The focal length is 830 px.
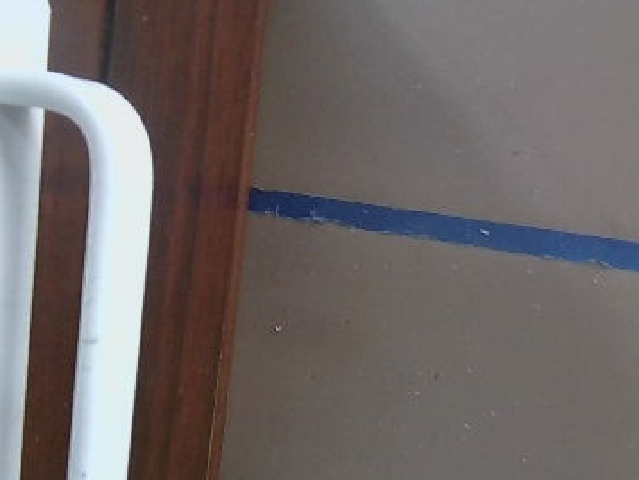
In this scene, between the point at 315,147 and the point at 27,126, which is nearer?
the point at 27,126

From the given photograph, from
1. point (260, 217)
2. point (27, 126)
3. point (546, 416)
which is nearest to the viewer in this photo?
point (27, 126)

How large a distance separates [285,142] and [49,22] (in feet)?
0.46

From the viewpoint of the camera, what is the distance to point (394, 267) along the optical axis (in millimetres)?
305

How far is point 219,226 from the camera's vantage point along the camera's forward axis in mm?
294

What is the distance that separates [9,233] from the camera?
0.17 metres

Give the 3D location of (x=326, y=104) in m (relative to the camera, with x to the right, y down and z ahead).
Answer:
(0.002, -0.050, 0.310)

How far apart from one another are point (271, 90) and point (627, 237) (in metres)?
0.14

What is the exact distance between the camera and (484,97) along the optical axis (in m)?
0.29

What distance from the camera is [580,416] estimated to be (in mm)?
290

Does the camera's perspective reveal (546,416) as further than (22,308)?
Yes

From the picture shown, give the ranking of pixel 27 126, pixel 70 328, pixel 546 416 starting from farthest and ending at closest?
pixel 546 416 > pixel 70 328 > pixel 27 126

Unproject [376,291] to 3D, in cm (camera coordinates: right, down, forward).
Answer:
(2.1, 1.9, 30.8)

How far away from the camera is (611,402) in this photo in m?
0.29

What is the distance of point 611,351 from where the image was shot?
28.6cm

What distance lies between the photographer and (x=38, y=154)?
0.571ft

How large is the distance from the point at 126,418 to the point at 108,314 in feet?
0.08

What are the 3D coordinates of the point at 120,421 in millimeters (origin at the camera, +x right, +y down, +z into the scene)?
(-40, 37, 164)

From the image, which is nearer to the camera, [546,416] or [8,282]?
[8,282]

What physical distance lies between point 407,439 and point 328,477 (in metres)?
0.04

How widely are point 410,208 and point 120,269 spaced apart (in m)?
0.16

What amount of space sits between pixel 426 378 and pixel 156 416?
100 millimetres

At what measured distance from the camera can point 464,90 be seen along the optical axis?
0.973 ft
